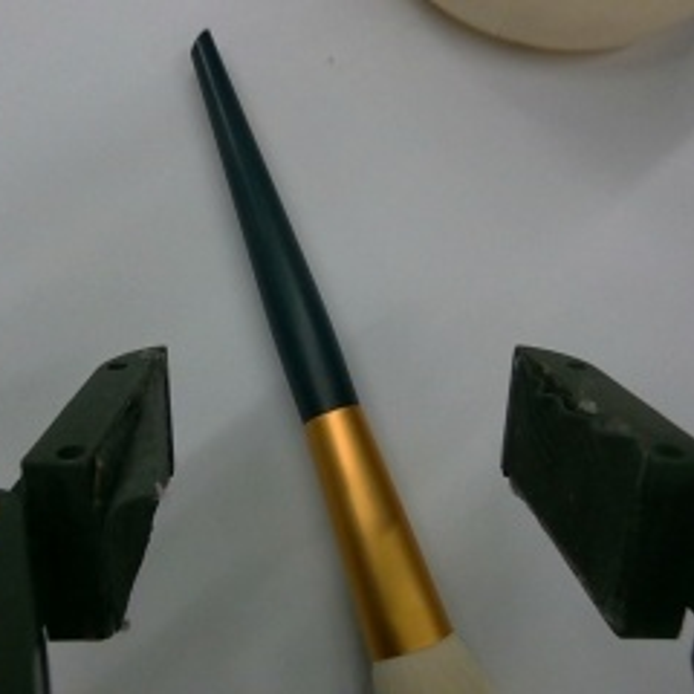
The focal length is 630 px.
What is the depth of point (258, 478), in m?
0.132
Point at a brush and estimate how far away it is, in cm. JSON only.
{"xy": [420, 657], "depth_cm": 11.4}
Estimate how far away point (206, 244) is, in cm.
14.8
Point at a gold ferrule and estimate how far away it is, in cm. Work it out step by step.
Pixel: (400, 611)
Edge pixels: (334, 413), (412, 648)
Apparent size = √((412 - 334)² + (648 - 413)²) = 248 px
Real size ≈ 4.6 cm
Depth = focal length × real size / apparent size = 630 × 4.6 / 248 = 11.7 cm
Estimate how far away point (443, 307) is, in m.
0.144
